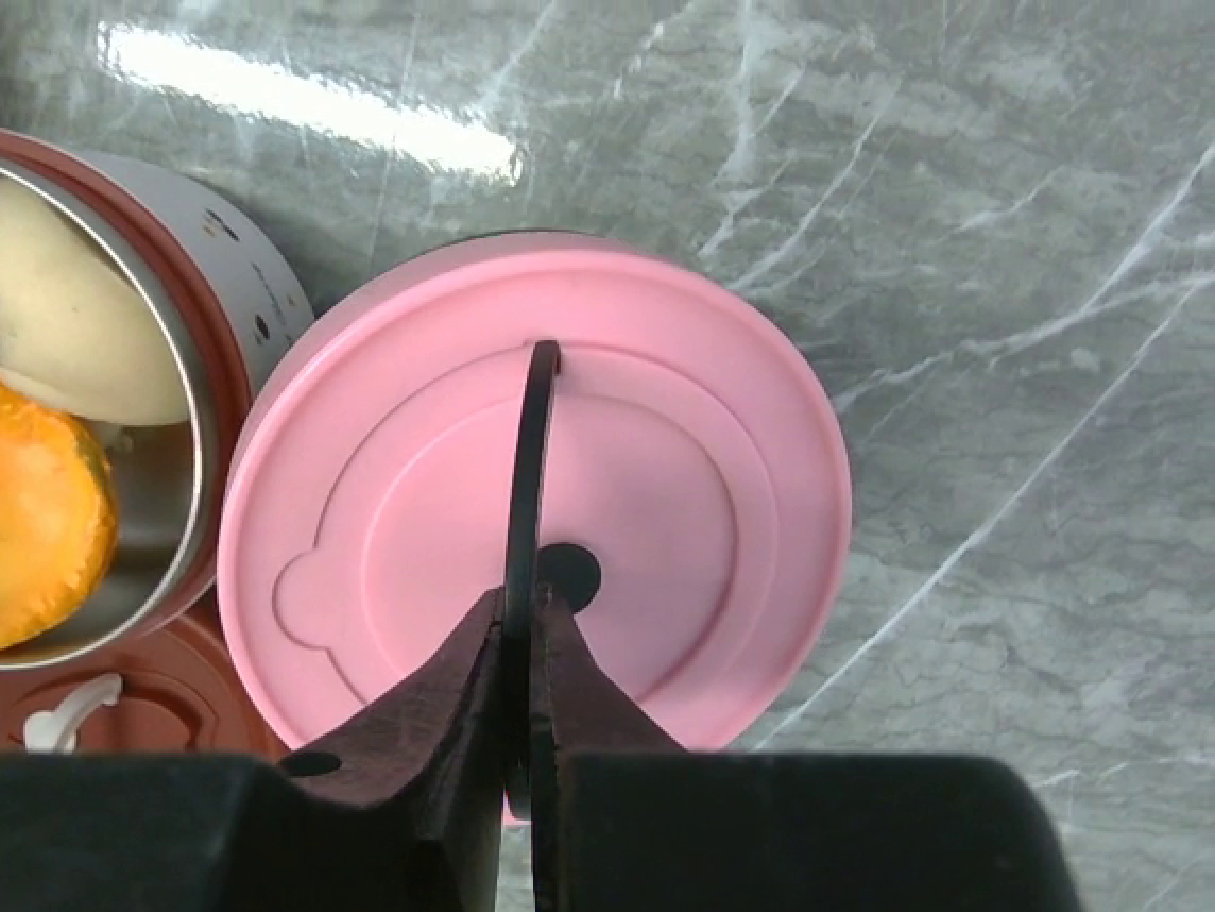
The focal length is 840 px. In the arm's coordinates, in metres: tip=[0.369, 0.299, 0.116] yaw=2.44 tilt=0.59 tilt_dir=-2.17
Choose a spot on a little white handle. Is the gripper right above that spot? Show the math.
Little white handle: pixel (52, 732)
Where the gripper would land: (561, 469)
Error right in the image ≈ -0.158 m
Error up in the image ≈ -0.081 m
Image right, in the arm's axes = (cos(yaw), sin(yaw)) = (cos(2.44), sin(2.44)) = (-0.764, 0.645)
Image up, in the arm's axes = (-sin(yaw), cos(yaw)) = (-0.645, -0.764)
Move = error right * image right + error up * image up = -0.158 * (-0.764, 0.645) + (-0.081) * (-0.645, -0.764) = (0.173, -0.040) m
Target = tip + move = (0.369, 0.299) + (0.173, -0.040) = (0.542, 0.259) m
Length of the move = sqrt(0.173^2 + (-0.040)^2) = 0.178 m
Lined up (within 0.02 m)? 0.178 >= 0.02, so no
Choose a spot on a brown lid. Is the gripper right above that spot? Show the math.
Brown lid: pixel (183, 702)
Where the gripper would land: (561, 469)
Error right in the image ≈ -0.117 m
Error up in the image ≈ -0.073 m
Image right, in the arm's axes = (cos(yaw), sin(yaw)) = (cos(2.44), sin(2.44)) = (-0.764, 0.645)
Image up, in the arm's axes = (-sin(yaw), cos(yaw)) = (-0.645, -0.764)
Move = error right * image right + error up * image up = -0.117 * (-0.764, 0.645) + (-0.073) * (-0.645, -0.764) = (0.136, -0.020) m
Target = tip + move = (0.369, 0.299) + (0.136, -0.020) = (0.505, 0.279) m
Length of the move = sqrt(0.136^2 + (-0.020)^2) = 0.137 m
Lined up (within 0.02 m)? 0.137 >= 0.02, so no
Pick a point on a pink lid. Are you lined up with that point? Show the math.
Pink lid: pixel (697, 477)
Where the gripper would land: (561, 469)
Error right in the image ≈ 0.031 m
Error up in the image ≈ 0.019 m
Image right, in the arm's axes = (cos(yaw), sin(yaw)) = (cos(2.44), sin(2.44)) = (-0.764, 0.645)
Image up, in the arm's axes = (-sin(yaw), cos(yaw)) = (-0.645, -0.764)
Move = error right * image right + error up * image up = 0.031 * (-0.764, 0.645) + 0.019 * (-0.645, -0.764) = (-0.036, 0.005) m
Target = tip + move = (0.369, 0.299) + (-0.036, 0.005) = (0.333, 0.304) m
Length of the move = sqrt((-0.036)^2 + 0.005^2) = 0.036 m
Lined up (within 0.02 m)? 0.036 >= 0.02, so no
